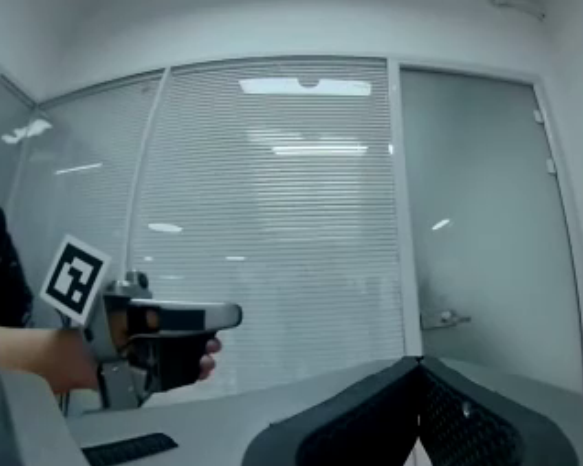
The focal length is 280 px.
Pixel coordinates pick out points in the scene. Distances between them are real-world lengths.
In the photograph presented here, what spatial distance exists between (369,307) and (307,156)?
69.7 centimetres

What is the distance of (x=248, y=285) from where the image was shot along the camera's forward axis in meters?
1.176

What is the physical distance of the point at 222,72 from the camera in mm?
1445

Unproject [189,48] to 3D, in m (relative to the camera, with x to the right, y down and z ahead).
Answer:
(-0.662, -1.022, 1.524)

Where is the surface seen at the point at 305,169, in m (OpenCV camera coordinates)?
(0.052, -0.273, 1.223)

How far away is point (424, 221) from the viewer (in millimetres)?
1100

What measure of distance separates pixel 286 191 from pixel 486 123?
107.3 cm

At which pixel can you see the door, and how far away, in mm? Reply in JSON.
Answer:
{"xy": [488, 235], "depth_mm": 1020}

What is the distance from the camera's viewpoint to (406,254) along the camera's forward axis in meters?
1.059

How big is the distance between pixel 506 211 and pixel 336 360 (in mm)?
1023

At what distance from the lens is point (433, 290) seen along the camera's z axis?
1036 mm

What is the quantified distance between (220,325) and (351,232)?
89.5cm

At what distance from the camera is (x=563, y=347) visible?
82.2cm

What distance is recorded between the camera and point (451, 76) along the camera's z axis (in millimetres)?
1214

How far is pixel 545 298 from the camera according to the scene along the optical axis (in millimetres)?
894

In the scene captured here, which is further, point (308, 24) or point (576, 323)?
point (308, 24)

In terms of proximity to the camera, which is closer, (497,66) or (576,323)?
(576,323)
